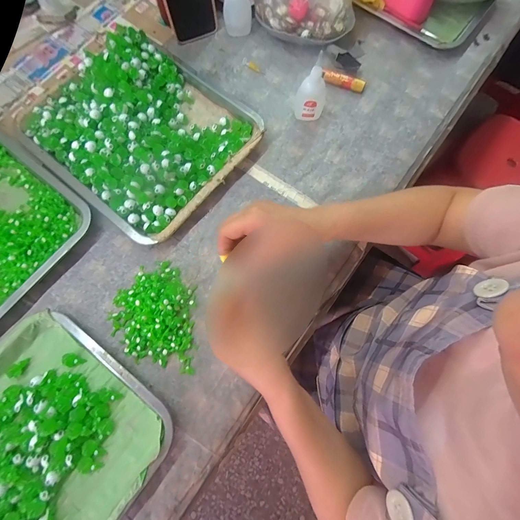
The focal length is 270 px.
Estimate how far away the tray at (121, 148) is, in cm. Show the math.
Endpoints: (60, 65), (207, 197)
Real size ≈ 29.1 cm
Size in the image = √((207 - 60)² + (197 - 65)²) = 198 px
Depth = focal length × real size / size in the image = 270 × 29.1 / 198 = 39.7 cm
